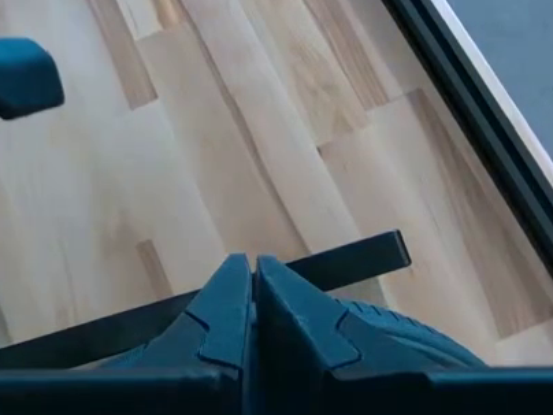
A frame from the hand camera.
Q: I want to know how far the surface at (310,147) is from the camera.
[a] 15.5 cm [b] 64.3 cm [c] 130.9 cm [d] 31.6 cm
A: d
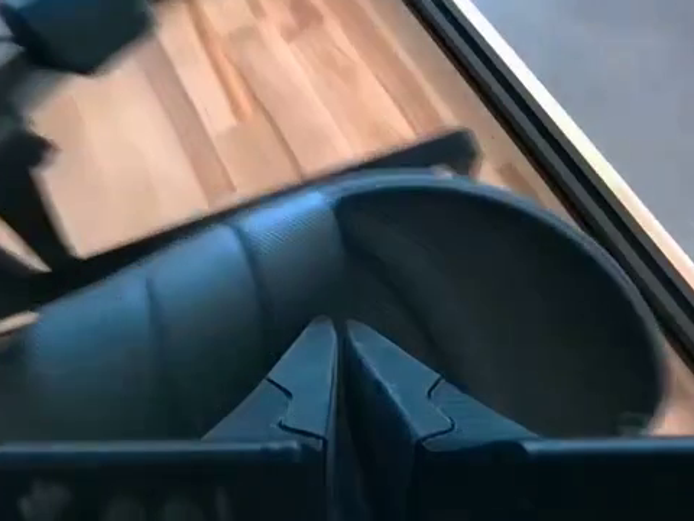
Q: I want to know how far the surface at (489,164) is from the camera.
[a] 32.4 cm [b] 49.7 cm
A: a
